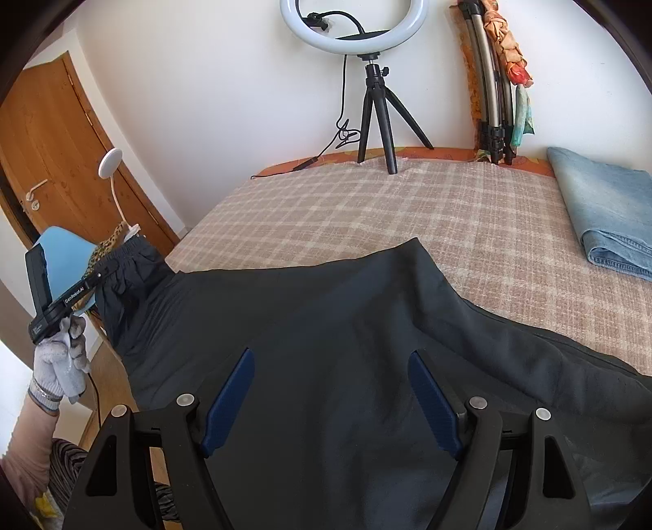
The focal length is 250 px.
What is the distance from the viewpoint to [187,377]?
0.232 m

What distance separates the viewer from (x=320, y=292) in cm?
23.6

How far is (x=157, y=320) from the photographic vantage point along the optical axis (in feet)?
1.070

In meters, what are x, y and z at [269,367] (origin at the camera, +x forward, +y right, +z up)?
(0.208, -0.053, -0.076)

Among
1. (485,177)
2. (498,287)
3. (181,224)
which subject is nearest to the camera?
(498,287)

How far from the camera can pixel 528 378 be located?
4.74 inches

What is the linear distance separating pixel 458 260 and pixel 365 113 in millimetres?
318

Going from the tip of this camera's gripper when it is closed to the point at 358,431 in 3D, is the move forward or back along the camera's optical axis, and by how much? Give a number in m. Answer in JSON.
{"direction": "forward", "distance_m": 0.021}

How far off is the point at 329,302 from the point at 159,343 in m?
0.263

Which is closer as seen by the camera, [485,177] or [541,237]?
[541,237]

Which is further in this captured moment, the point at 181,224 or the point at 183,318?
the point at 181,224

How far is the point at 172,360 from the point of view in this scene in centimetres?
25.8

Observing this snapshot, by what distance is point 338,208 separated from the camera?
36.4cm

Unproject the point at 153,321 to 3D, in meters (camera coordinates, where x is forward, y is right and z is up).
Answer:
(0.326, -0.283, -0.063)

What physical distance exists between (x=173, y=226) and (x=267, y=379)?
1.874m

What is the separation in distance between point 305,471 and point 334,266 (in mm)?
191

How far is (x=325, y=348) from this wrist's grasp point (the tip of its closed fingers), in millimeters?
75

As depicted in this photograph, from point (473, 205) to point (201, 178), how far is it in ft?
3.770

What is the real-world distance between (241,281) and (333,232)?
0.136 metres

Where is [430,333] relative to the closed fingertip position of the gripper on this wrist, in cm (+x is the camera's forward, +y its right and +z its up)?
(4.3, 7.4, -0.1)

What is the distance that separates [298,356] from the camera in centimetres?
20.7

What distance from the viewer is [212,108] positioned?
615 mm

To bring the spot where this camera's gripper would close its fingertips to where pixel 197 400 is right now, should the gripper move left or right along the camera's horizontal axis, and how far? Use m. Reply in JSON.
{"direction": "left", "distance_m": 0.045}

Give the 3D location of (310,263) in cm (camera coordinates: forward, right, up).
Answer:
(29.9, -2.3, 2.1)

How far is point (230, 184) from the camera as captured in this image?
0.927m

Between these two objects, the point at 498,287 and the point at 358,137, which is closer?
the point at 498,287

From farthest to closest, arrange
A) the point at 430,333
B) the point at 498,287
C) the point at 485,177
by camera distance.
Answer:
the point at 485,177
the point at 498,287
the point at 430,333
